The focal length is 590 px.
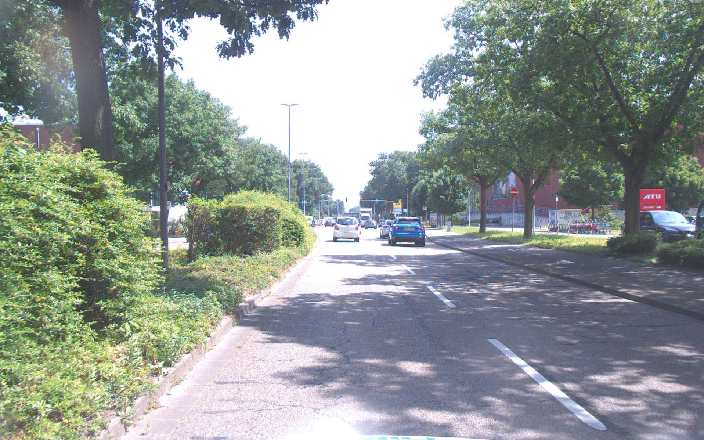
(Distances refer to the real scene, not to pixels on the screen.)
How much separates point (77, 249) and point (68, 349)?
1.03 m

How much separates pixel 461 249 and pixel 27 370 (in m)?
25.2

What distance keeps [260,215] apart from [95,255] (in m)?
12.1

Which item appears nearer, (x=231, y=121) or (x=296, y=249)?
(x=296, y=249)

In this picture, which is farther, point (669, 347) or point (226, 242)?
point (226, 242)

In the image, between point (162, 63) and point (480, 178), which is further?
point (480, 178)

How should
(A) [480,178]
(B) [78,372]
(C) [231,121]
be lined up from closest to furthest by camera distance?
(B) [78,372] → (A) [480,178] → (C) [231,121]

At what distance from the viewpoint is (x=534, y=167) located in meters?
30.5

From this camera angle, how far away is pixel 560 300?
10.9 m

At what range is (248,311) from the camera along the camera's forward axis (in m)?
9.26

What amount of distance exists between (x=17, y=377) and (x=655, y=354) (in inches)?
248

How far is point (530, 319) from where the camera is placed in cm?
893

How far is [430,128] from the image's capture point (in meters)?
42.2

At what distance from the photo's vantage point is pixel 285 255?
1735cm

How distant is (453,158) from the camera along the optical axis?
40712mm

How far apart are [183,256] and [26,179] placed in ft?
48.8

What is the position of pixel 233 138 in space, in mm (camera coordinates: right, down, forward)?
(-12829, -8376, 63984)

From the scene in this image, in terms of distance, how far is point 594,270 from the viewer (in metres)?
15.1

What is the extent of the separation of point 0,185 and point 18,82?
18.9 meters

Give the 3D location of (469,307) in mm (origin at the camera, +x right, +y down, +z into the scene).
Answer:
(2025, 1432, 10203)

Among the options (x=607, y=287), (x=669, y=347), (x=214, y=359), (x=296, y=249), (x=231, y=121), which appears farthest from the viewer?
(x=231, y=121)

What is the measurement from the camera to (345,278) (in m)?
14.6

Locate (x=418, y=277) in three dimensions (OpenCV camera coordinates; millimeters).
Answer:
(1721, 1398, 15233)
